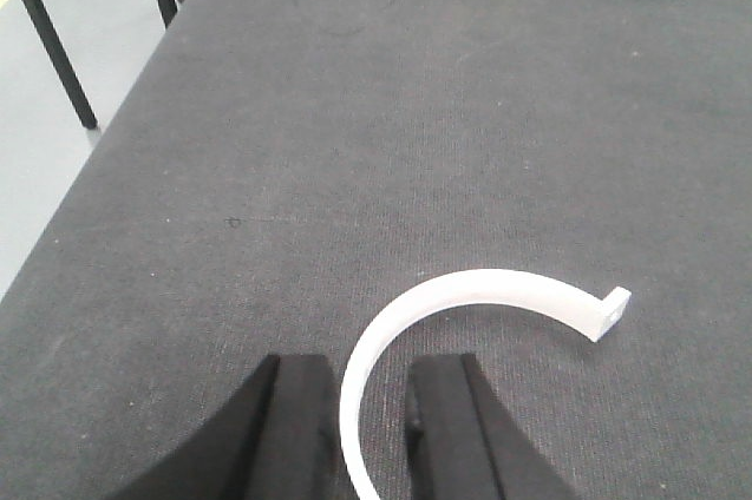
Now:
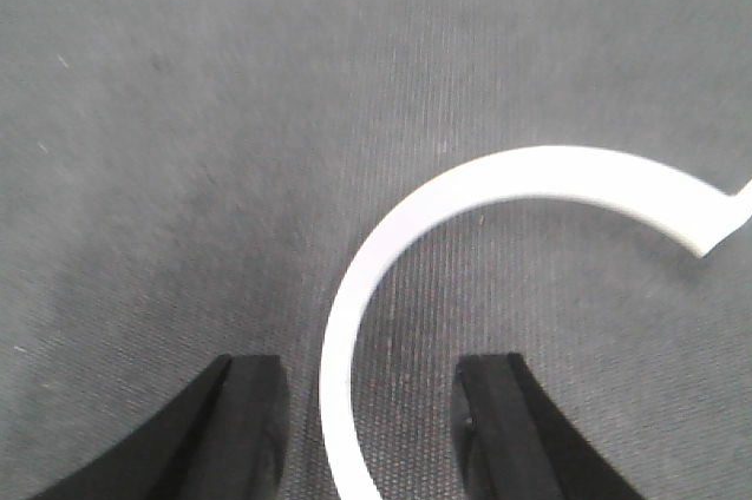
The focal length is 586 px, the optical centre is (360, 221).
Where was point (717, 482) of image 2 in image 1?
[609, 490]
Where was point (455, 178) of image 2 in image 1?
[426, 288]
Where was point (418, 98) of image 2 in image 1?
[405, 243]
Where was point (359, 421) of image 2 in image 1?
[363, 450]
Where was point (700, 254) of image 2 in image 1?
[592, 340]
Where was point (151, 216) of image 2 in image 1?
[224, 317]
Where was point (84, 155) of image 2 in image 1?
[181, 279]
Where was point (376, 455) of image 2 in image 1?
[375, 473]
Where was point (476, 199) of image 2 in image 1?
[442, 303]
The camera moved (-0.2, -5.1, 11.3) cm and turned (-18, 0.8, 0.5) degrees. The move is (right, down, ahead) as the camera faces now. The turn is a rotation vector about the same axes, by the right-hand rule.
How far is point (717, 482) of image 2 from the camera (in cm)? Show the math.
Match in image 1: (609, 490)
Lens distortion: small
Without the rotation = (609, 490) rotated by (18, -0.8, -0.5) degrees = (580, 287)
Parallax in y = 287 − 482 = -195 px
Pixels from centre = 287 − 221 = 66 px
Depth = (focal length × move down − pixels from centre × move ahead) / parallax = (586 × (-5.1) − 66 × 11.3) / (-195) = (-2988.6 − 745.8) / (-195) = -3734.4 / (-195) = 19.2 cm
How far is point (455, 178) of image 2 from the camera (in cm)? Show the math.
Match in image 1: (426, 288)
Lens distortion: small
Without the rotation = (426, 288) rotated by (18, -0.8, -0.5) degrees = (418, 101)
Parallax in y = 101 − 178 = -77 px
Pixels from centre = 101 − 221 = -120 px
Depth = (focal length × move down − pixels from centre × move ahead) / parallax = (586 × (-5.1) − (-120) × 11.3) / (-77) = (-2988.6 − (-1356)) / (-77) = -1632.6 / (-77) = 21.2 cm
